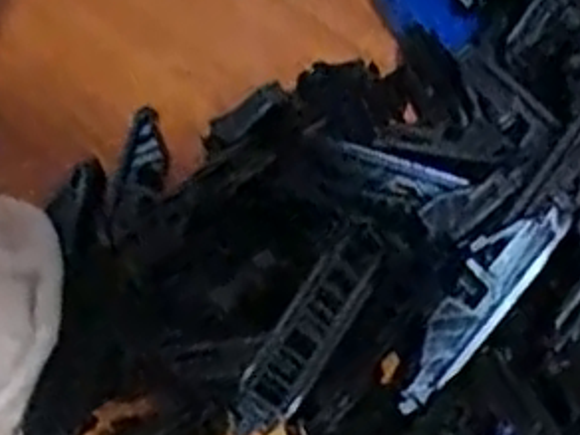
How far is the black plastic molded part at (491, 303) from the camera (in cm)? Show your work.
Opposite edges: (558, 205), (401, 408)
True size: about 8.2 cm
Size in the image = sqrt((558 - 401)^2 + (408 - 205)^2) = 257 px
Focal length: about 1150 px
Depth = focal length * true size / size in the image = 1150 * 8.2 / 257 = 36.7 cm
